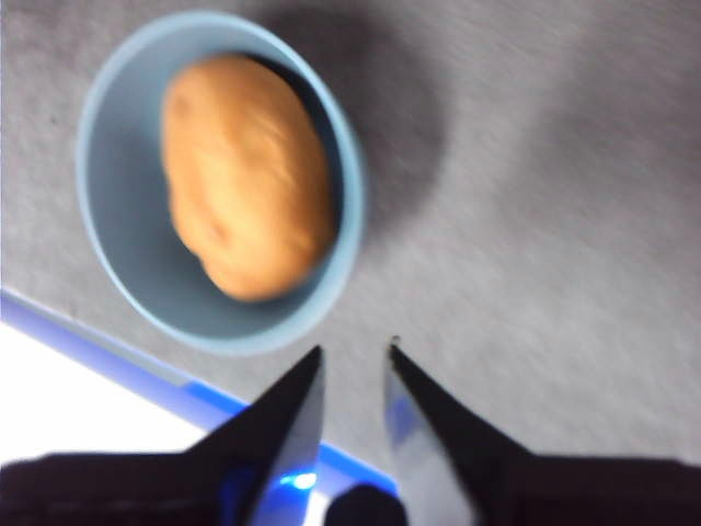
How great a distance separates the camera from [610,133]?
183mm

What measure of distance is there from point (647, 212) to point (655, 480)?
0.153 metres

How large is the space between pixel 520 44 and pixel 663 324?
0.120m

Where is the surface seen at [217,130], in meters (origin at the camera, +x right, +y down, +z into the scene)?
(-0.048, -0.045, 0.169)

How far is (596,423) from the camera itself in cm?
20.5

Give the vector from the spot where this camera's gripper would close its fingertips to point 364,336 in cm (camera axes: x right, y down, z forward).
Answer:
(0.2, 1.0, 9.8)

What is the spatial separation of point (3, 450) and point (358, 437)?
26.6 centimetres

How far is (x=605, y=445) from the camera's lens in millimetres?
206

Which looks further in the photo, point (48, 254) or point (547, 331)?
point (48, 254)

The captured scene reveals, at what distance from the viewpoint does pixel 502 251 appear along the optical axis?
20.4cm

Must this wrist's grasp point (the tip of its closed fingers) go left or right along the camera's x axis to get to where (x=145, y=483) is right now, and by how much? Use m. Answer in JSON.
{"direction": "left", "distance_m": 0.023}

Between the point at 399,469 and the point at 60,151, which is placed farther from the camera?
the point at 60,151

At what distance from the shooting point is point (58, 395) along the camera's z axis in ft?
1.021

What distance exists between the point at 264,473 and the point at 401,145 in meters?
0.172

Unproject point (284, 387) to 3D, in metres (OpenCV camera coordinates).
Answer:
(-0.016, 0.026, 0.103)

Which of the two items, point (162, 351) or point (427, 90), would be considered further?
point (162, 351)

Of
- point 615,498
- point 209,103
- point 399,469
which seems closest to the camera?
point 615,498

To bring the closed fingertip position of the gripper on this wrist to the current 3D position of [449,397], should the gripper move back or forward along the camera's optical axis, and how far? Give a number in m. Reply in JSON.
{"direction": "back", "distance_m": 0.034}

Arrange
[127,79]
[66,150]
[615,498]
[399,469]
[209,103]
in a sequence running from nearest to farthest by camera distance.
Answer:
[615,498] < [399,469] < [209,103] < [127,79] < [66,150]

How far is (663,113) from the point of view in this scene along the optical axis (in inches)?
6.95

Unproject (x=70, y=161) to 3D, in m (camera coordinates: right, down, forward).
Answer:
(-0.156, -0.054, 0.269)

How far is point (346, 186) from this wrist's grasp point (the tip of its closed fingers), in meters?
0.067

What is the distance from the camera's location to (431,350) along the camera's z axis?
0.730 feet

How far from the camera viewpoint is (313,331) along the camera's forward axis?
9.48 inches

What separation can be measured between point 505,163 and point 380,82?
6.2 cm

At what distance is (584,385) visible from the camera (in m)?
0.204

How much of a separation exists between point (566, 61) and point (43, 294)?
0.304 meters
